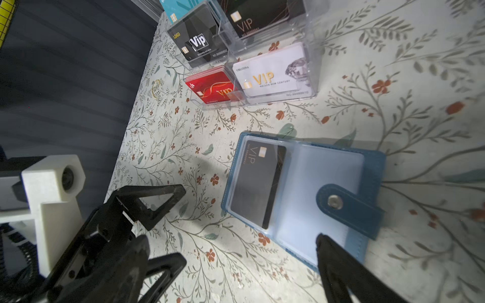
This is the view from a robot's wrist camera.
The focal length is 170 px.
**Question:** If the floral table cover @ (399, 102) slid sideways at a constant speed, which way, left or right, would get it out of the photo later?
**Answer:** left

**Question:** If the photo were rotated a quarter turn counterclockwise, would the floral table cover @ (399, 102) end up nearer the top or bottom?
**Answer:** top

